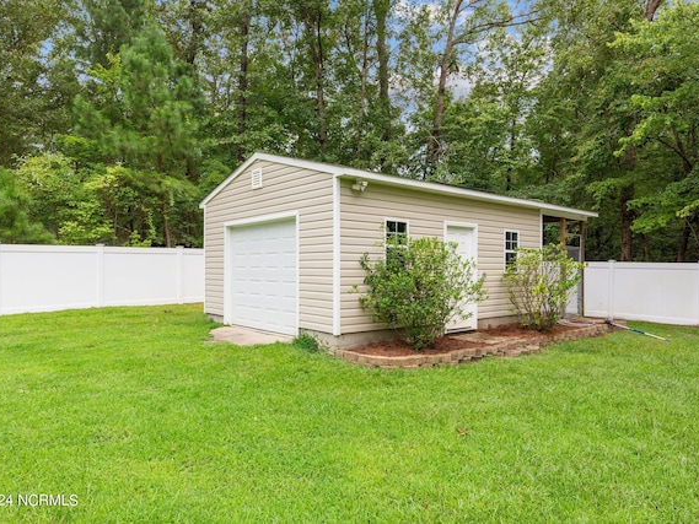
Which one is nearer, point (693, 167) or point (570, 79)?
point (693, 167)

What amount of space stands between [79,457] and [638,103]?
11248mm

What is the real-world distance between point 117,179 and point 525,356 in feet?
43.5

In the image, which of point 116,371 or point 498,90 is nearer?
point 116,371

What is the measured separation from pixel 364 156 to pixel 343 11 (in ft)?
17.7

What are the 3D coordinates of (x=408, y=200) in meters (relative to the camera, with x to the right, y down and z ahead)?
(0.96, -0.99, 6.82)

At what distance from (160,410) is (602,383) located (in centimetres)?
472

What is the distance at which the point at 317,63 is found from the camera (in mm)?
16855

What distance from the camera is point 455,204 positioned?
748cm

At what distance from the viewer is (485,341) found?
6.68 metres

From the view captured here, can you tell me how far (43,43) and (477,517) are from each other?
2228 cm

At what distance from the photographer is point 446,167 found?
1509 cm

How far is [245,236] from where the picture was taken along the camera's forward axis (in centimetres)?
849

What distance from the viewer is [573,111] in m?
15.2

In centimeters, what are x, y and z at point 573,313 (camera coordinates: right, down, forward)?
(568, 131, 1058)

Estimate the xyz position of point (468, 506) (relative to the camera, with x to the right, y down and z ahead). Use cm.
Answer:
(69, 141, 242)

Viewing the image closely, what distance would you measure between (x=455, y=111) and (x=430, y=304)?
13198 mm

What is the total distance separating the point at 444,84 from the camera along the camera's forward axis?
16791 mm

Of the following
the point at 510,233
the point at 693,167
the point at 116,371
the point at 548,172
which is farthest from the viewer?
the point at 548,172

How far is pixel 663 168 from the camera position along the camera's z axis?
12074mm

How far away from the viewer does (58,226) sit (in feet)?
47.4

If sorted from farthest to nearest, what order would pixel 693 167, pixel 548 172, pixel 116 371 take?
pixel 548 172
pixel 693 167
pixel 116 371

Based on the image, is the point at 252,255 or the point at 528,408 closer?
the point at 528,408
